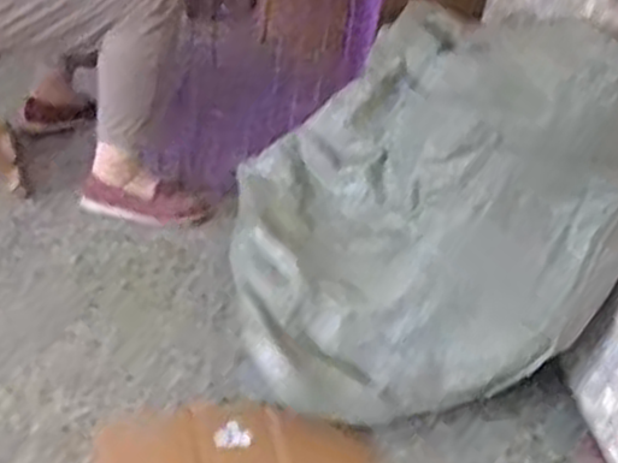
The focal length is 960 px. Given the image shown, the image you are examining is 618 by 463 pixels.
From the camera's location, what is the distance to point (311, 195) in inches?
57.79

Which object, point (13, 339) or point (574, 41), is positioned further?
point (13, 339)

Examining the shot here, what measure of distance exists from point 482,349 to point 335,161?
365 millimetres

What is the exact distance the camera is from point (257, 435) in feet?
4.41

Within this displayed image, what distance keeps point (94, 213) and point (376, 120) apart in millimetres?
635

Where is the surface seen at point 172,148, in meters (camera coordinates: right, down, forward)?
(-0.263, -0.161, 1.850)

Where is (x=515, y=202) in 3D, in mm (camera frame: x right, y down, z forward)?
(274, -39, 1299)

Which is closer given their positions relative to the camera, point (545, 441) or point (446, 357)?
point (446, 357)

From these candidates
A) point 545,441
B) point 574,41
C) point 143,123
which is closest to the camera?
point 574,41

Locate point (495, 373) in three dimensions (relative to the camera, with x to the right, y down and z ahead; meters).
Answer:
(0.253, 0.193, 1.322)

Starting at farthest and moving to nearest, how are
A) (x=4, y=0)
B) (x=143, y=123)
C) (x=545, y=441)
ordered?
(x=143, y=123), (x=4, y=0), (x=545, y=441)

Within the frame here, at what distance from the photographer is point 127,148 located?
6.012 ft

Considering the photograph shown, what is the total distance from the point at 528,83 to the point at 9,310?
89.5 centimetres

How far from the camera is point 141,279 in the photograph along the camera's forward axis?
1652 millimetres

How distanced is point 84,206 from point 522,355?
89.5cm

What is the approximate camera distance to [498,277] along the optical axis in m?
1.31

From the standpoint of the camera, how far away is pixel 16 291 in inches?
62.94

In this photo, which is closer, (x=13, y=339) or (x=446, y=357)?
(x=446, y=357)

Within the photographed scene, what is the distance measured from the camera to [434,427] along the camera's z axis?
1.40m

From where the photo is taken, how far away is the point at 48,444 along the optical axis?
1.30 metres

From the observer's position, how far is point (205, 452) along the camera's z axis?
1.30 metres

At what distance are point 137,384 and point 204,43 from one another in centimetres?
72.6

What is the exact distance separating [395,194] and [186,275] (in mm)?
456
